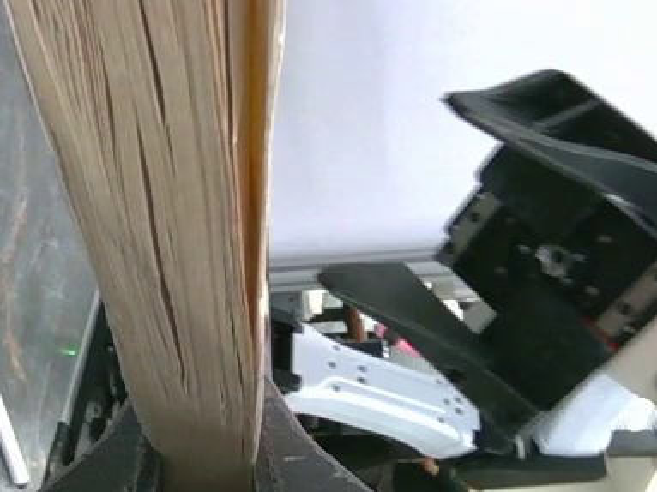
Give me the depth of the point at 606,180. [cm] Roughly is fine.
31cm.
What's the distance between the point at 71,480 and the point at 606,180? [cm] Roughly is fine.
27cm.
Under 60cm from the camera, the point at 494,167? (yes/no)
Yes.
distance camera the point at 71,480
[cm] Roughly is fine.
8cm.
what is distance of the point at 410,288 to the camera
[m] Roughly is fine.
0.36m.
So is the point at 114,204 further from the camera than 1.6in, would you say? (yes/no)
Yes.
